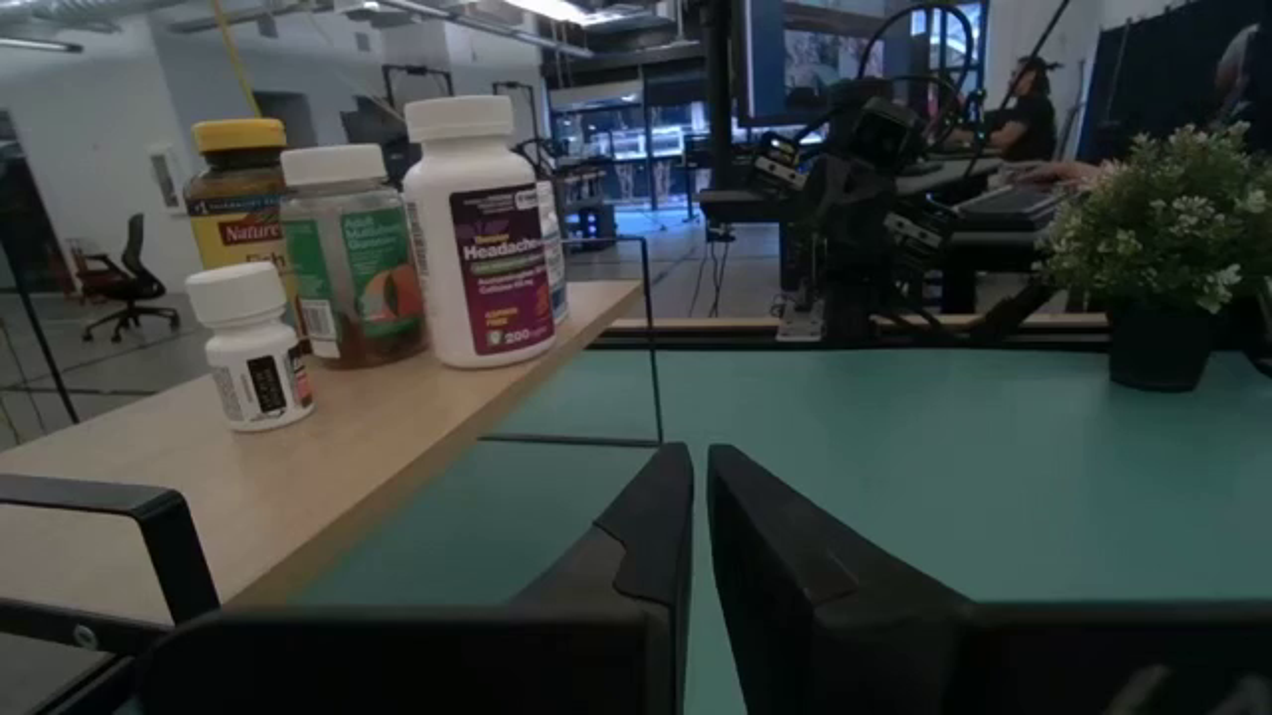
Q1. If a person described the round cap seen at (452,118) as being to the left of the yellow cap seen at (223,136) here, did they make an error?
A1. Yes.

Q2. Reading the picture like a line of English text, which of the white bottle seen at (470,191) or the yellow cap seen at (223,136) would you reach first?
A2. The yellow cap.

